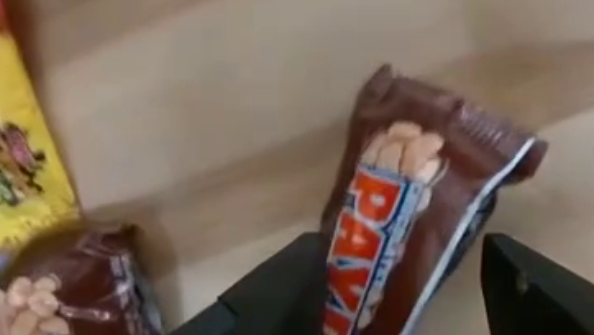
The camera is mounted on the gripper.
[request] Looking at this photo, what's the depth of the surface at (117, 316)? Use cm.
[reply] That's 12.6 centimeters.
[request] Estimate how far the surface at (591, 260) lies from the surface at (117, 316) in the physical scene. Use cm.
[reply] About 11.1 centimeters, straight-line.
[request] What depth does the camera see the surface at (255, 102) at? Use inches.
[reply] It's 5.0 inches away.
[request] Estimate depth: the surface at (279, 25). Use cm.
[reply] About 12.3 centimeters from the camera.
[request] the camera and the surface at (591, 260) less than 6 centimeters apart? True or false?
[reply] false
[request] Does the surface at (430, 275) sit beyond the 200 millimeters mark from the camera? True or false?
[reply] false
